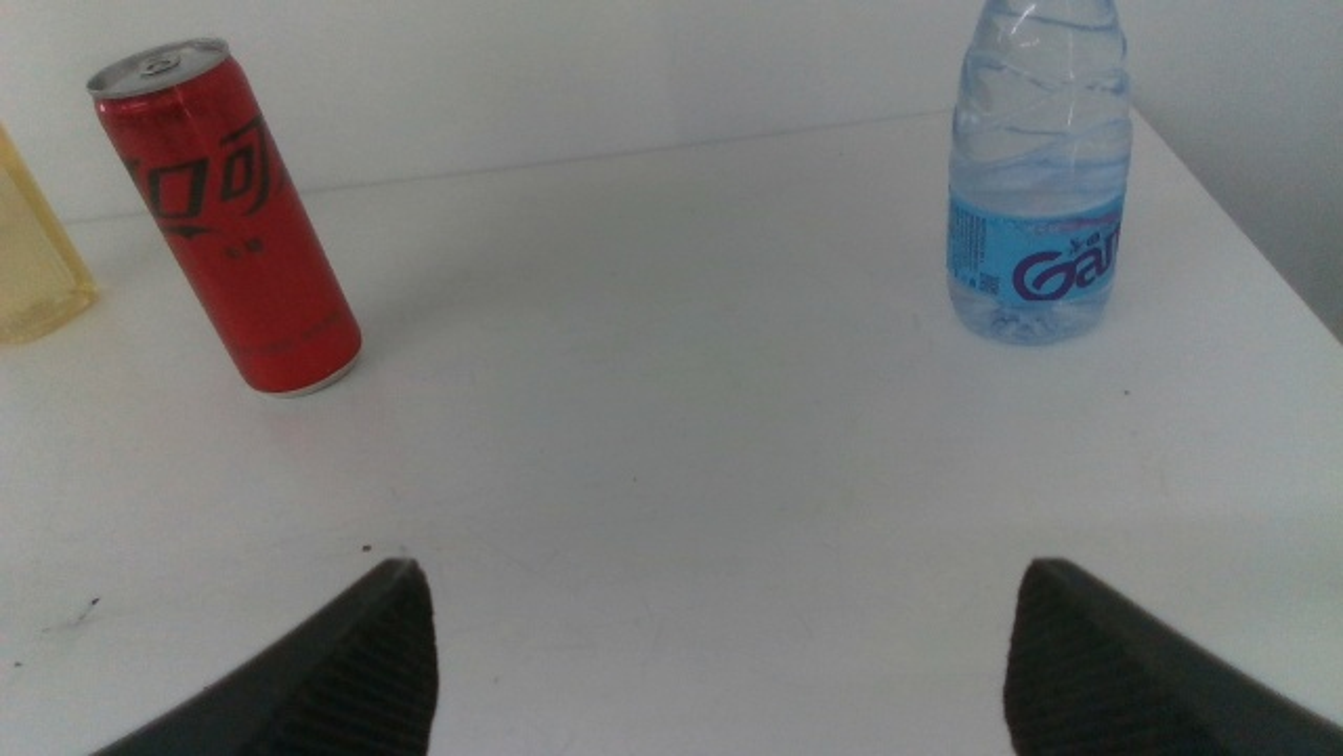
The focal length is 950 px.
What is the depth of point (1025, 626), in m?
0.114
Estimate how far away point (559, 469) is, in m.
0.374
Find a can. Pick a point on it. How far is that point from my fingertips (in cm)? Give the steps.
Where the fingertips would meet: pixel (724, 628), depth ≈ 11.9 cm
Can: pixel (227, 221), depth ≈ 38.3 cm
Forward = object depth − fingertip depth = 38.3 − 11.9 = 26.4 cm
Right of the fingertips ≈ -18.5 cm
Down from the fingertips ≈ -9.3 cm
Total distance = √(forward² + right² + down²) = √(26.4² + (-18.5)² + (-9.3)²) = 33.6 cm
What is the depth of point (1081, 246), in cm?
35.4
